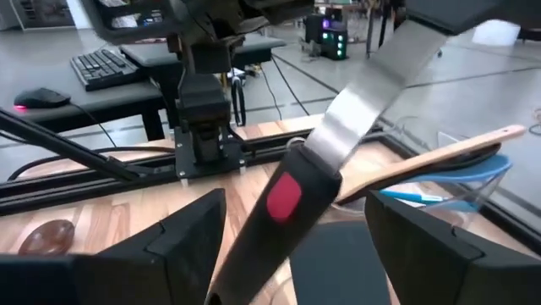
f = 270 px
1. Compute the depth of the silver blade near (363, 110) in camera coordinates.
~10 centimetres
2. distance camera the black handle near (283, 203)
~11 centimetres
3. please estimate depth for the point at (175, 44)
~25 centimetres
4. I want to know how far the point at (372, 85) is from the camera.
~10 centimetres
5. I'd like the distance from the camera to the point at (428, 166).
~36 centimetres
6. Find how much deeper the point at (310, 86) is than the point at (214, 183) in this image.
~307 centimetres
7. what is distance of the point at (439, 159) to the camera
~35 centimetres
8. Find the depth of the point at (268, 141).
~58 centimetres
